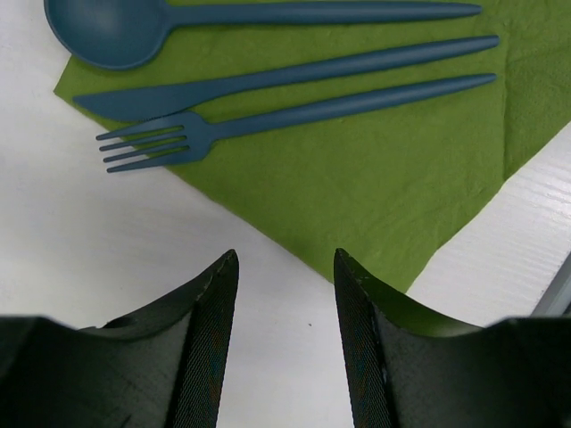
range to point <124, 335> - 0.061 metres
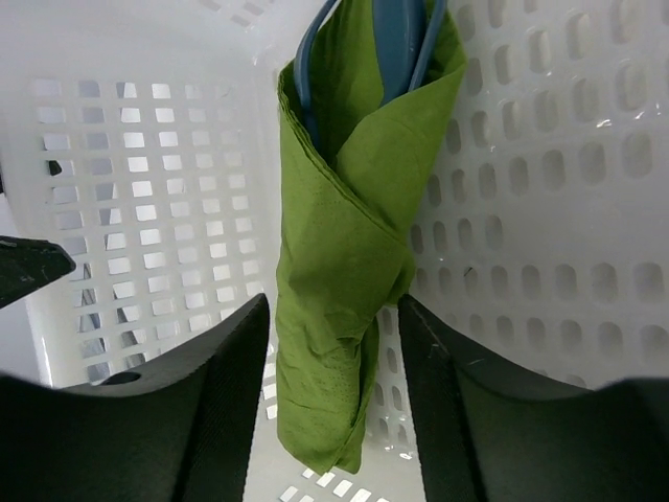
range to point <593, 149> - 0.112 metres
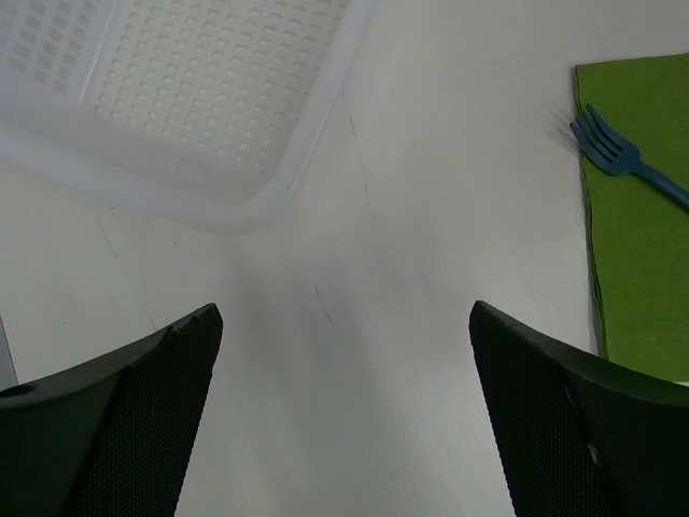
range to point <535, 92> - 0.265 metres
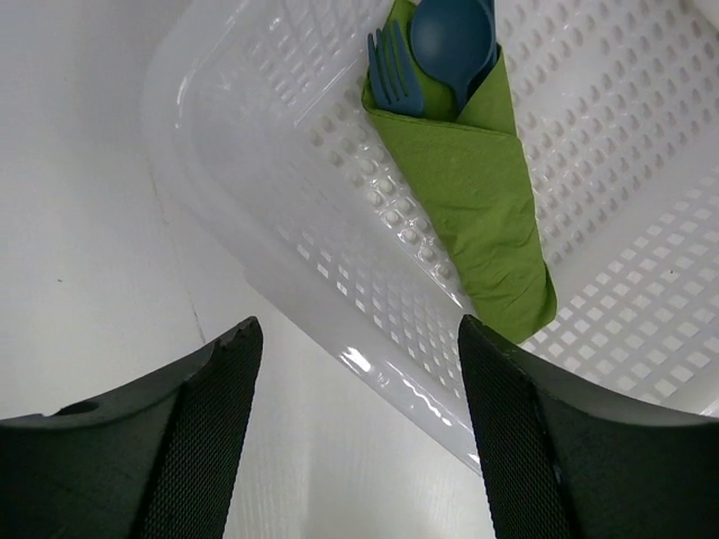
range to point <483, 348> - 0.118 metres
